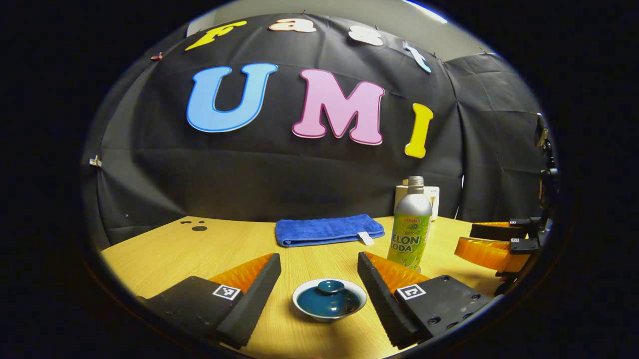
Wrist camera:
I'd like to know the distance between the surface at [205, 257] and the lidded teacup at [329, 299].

301 mm.

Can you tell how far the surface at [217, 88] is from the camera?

377 mm.

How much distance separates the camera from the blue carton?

No blue carton visible.

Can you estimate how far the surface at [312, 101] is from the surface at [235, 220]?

575 mm.

